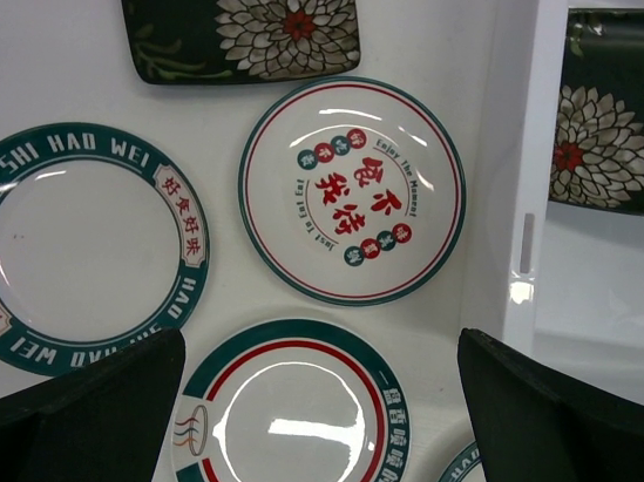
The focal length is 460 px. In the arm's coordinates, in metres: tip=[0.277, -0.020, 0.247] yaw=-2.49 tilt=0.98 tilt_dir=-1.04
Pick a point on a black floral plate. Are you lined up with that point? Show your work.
Black floral plate: pixel (184, 41)
Going straight down, the gripper lands at: (282, 329)
Offset right in the image: about -0.082 m
Offset up in the image: about 0.240 m
Image right, in the arm's axes = (cos(yaw), sin(yaw)) = (cos(-2.49), sin(-2.49)) = (-0.795, -0.606)
Image up, in the arm's axes = (-sin(yaw), cos(yaw)) = (0.606, -0.795)
Move = offset right * image right + offset up * image up = -0.082 * (-0.795, -0.606) + 0.240 * (0.606, -0.795) = (0.211, -0.141) m
Goal = tip + move = (0.277, -0.020) + (0.211, -0.141) = (0.488, -0.161) m
Length of the move = sqrt(0.211^2 + (-0.141)^2) = 0.254 m
Lined up (within 0.02 m)? 0.254 >= 0.02, so no
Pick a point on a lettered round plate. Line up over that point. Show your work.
Lettered round plate: pixel (351, 182)
Going straight down, the gripper lands at: (282, 329)
Offset right in the image: about 0.061 m
Offset up in the image: about 0.130 m
Image right, in the arm's axes = (cos(yaw), sin(yaw)) = (cos(-2.49), sin(-2.49)) = (-0.795, -0.606)
Image up, in the arm's axes = (-sin(yaw), cos(yaw)) = (0.606, -0.795)
Move = offset right * image right + offset up * image up = 0.061 * (-0.795, -0.606) + 0.130 * (0.606, -0.795) = (0.030, -0.140) m
Goal = tip + move = (0.277, -0.020) + (0.030, -0.140) = (0.307, -0.160) m
Length of the move = sqrt(0.030^2 + (-0.140)^2) = 0.143 m
Already lined up (within 0.02 m)? 0.143 >= 0.02, so no
